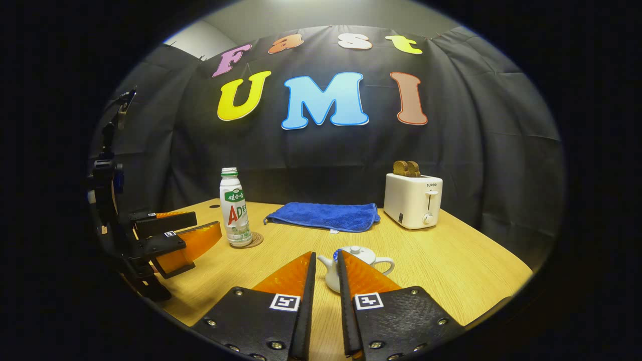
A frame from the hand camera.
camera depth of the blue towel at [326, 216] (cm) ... 49.5
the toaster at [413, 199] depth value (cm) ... 39.5
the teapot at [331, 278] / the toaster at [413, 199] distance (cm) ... 33.0
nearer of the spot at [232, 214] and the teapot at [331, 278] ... teapot at [331, 278]
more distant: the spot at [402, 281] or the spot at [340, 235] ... spot at [340, 235]
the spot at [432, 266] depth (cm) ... 21.9
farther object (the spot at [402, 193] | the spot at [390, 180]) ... spot at [390, 180]
